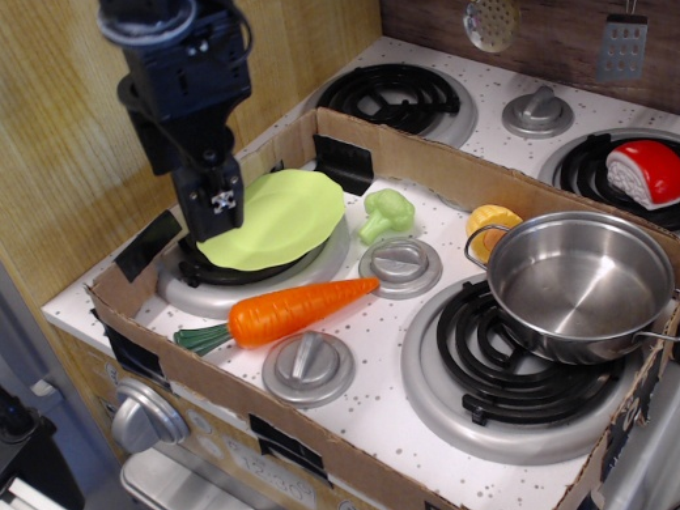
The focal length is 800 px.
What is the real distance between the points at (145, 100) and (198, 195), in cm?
4.8
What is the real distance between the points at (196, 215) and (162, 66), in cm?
6.8
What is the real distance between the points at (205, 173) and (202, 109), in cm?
3.2
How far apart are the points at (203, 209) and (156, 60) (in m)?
0.069
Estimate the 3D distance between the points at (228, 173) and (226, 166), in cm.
0.3
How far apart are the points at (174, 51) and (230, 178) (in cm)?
6.0
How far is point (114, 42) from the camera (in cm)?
31.9
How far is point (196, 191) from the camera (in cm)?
35.5
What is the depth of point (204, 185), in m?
0.355
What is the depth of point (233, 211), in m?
0.390
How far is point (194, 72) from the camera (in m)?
0.343
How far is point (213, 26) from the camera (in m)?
0.332
